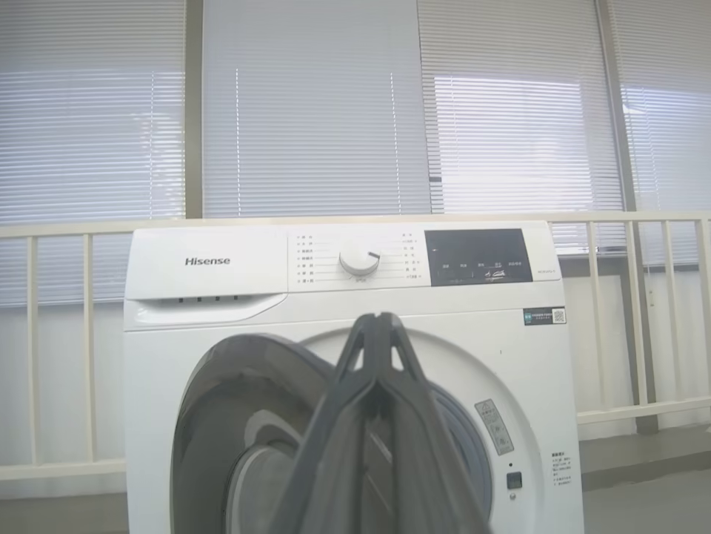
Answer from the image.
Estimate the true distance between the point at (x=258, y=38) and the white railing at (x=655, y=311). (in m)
1.77
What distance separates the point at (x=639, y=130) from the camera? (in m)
1.37
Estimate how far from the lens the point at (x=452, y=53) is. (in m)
1.34
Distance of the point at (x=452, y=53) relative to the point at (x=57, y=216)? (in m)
1.48
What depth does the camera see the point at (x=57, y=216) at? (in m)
1.21
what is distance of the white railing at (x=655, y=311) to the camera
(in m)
1.27
